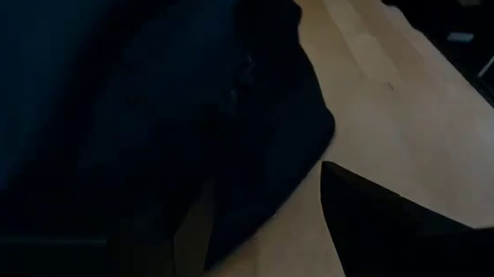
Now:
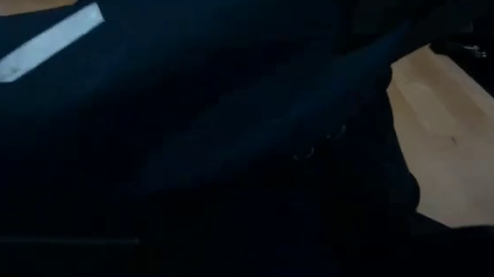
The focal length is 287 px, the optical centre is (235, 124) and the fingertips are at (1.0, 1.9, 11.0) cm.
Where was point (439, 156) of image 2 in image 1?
[375, 102]
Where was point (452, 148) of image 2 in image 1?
[387, 94]
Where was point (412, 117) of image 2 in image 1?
[354, 67]
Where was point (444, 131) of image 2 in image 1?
[382, 78]
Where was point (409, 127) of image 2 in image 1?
[343, 73]
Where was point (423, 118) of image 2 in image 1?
[365, 67]
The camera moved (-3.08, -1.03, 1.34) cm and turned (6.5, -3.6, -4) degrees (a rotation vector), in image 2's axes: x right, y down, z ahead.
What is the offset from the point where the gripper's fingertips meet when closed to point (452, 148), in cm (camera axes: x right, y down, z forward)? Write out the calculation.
In image 1: (387, 94)
Lens distortion: small
Without the rotation = (387, 94) rotated by (-6.5, 3.6, 4) degrees = (411, 138)
Disparity in x = 411 - 452 = -41 px
Pixels from centre = 411 - 235 = 176 px
Depth = (focal length * move right - pixels from centre * move ahead) / disparity = (287 * (-3.08) - 176 * 1.34) / (-41) = (-883.96 - 235.84) / (-41) = -1119.8 / (-41) = 27.3 cm
Right of the camera ~ 20.9 cm
Down from the camera ~ 2.3 cm
From the fingertips = (right, down, depth) - fingertips = (20.9, 2.3, 27.3) - (1.0, 1.9, 11.0) = (19.9, 0.4, 16.3) cm
Between the fingers? no
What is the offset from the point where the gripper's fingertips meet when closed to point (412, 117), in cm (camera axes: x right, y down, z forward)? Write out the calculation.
In image 1: (354, 67)
Lens distortion: small
Without the rotation = (354, 67) rotated by (-6.5, 3.6, 4) degrees = (376, 108)
Disparity in x = 376 - 412 = -36 px
Pixels from centre = 376 - 235 = 141 px
Depth = (focal length * move right - pixels from centre * move ahead) / disparity = (287 * (-3.08) - 141 * 1.34) / (-36) = (-883.96 - 188.94) / (-36) = -1072.9 / (-36) = 29.8 cm
Right of the camera ~ 18.6 cm
Down from the camera ~ -0.7 cm
From the fingertips = (right, down, depth) - fingertips = (18.6, -0.7, 29.8) - (1.0, 1.9, 11.0) = (17.6, -2.6, 18.8) cm
Between the fingers? no
